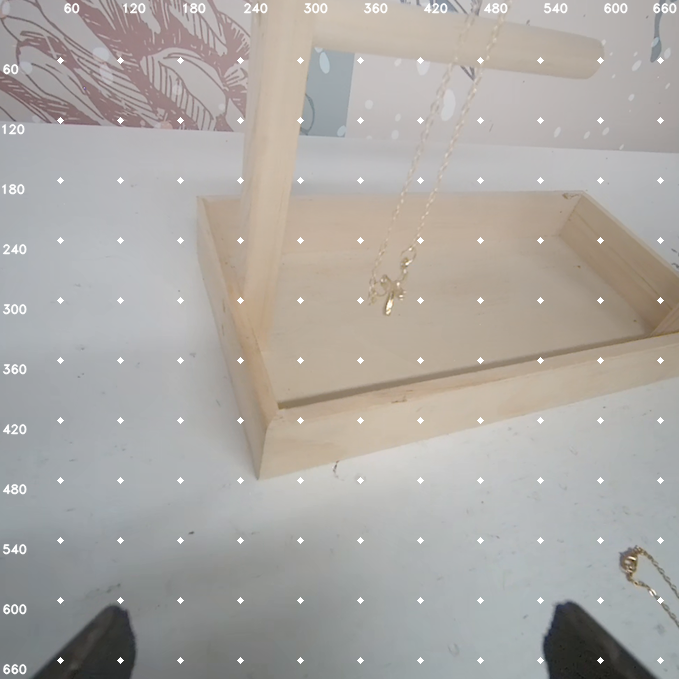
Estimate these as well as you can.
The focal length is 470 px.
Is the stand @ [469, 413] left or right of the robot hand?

Right.

